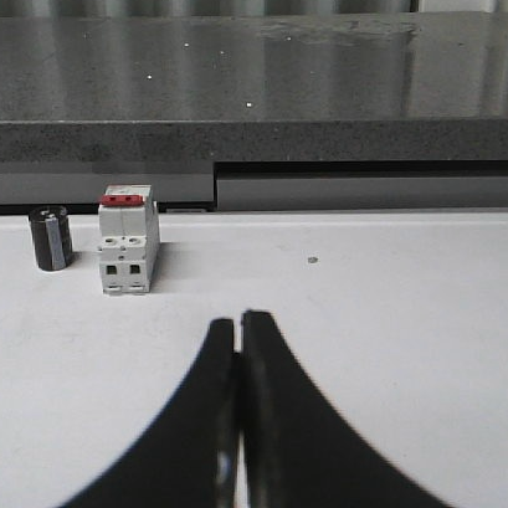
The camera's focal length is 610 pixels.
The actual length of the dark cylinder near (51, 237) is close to 0.051 m.
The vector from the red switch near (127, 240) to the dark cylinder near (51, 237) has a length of 0.071 m.
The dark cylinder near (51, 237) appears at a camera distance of 0.476 m.
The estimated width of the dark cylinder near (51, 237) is 0.029 m.
